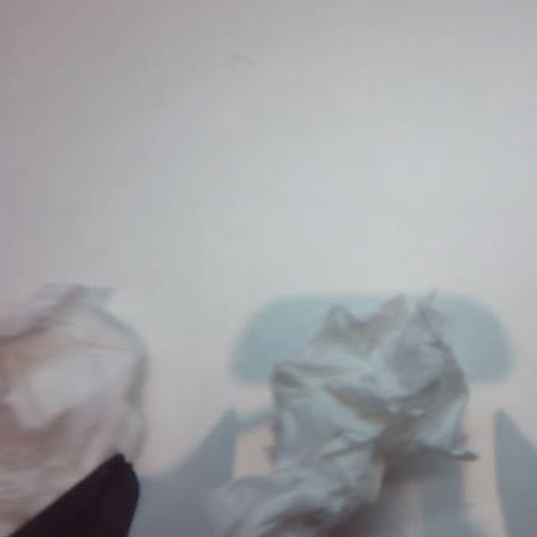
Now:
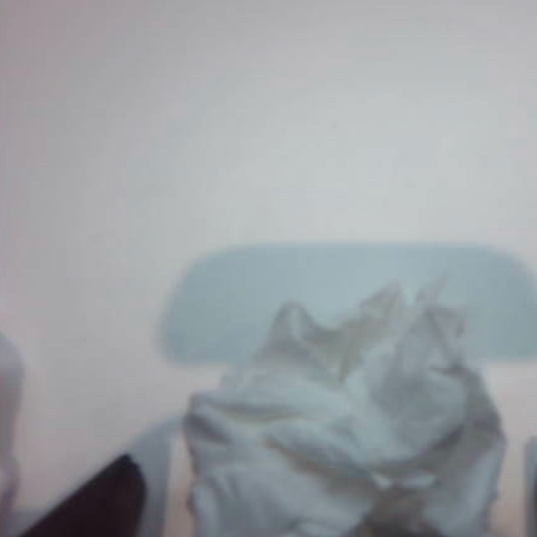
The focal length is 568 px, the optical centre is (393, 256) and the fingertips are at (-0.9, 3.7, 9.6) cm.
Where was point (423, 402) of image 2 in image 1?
[417, 362]
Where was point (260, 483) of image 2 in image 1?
[320, 410]
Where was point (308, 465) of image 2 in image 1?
[348, 402]
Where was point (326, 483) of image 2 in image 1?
[359, 412]
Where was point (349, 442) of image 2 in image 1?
[373, 385]
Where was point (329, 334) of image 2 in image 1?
[361, 324]
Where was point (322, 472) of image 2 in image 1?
[356, 406]
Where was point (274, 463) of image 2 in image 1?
[328, 399]
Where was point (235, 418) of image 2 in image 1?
[305, 373]
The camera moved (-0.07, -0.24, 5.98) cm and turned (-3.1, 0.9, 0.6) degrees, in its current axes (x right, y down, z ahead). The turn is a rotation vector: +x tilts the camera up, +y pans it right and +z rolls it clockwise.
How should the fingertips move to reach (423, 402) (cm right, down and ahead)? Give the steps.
Same point in image 1: (417, 362)
Lens distortion: small
Without the rotation = (417, 362) rotated by (3.1, -0.9, -0.6) degrees = (409, 330)
Parallax in y = 330 - 402 = -72 px
Pixels from centre = 330 - 256 = 74 px
Depth = (focal length · move down - pixels from centre · move ahead) / parallax = (568 · (-0.24) - 74 · 5.98) / (-72) = (-136.32 - 442.52) / (-72) = -578.84 / (-72) = 8.0 cm
Right of the camera = (x - centre x) · depth / focal length = (423 - 393) · 8.0 / 568 = 0.4 cm
Down from the camera = (y - centre y) · depth / focal length = (402 - 256) · 8.0 / 568 = 2.1 cm
From the fingertips = (right, down, depth) - fingertips = (0.4, 2.1, 8.0) - (-0.9, 3.7, 9.6) = (1.3, -1.6, -1.6) cm
Between the fingers? no
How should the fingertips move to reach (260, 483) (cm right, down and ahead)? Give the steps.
Same point in image 1: (320, 410)
Lens distortion: small
Without the rotation = (320, 410) rotated by (3.1, -0.9, -0.6) degrees = (313, 379)
Parallax in y = 379 - 483 = -104 px
Pixels from centre = 379 - 256 = 123 px
Depth = (focal length · move down - pixels from centre · move ahead) / parallax = (568 · (-0.24) - 123 · 5.98) / (-104) = (-136.32 - 735.54) / (-104) = -871.86 / (-104) = 8.4 cm
Right of the camera = (x - centre x) · depth / focal length = (260 - 393) · 8.4 / 568 = -2.0 cm
Down from the camera = (y - centre y) · depth / focal length = (483 - 256) · 8.4 / 568 = 3.4 cm
From the fingertips = (right, down, depth) - fingertips = (-2.0, 3.4, 8.4) - (-0.9, 3.7, 9.6) = (-1.1, -0.3, -1.2) cm
Between the fingers? yes
